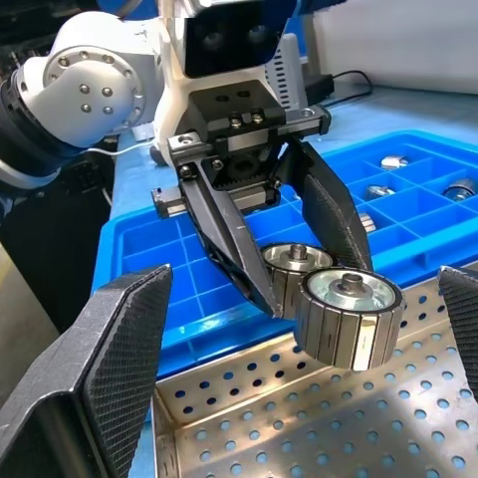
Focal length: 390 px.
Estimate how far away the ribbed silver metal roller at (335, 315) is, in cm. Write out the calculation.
True size ~ 3.3 cm
Edge pixels: (297, 310), (399, 326)
Size in pixels = sqrt((399 - 297)**2 + (326 - 310)**2) = 103 px
Distance = focal length * true size / size in pixels = 390 * 3.3 / 103 = 12.5 cm
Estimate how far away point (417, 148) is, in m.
0.434
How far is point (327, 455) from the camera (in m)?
0.195
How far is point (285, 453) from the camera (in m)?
0.200
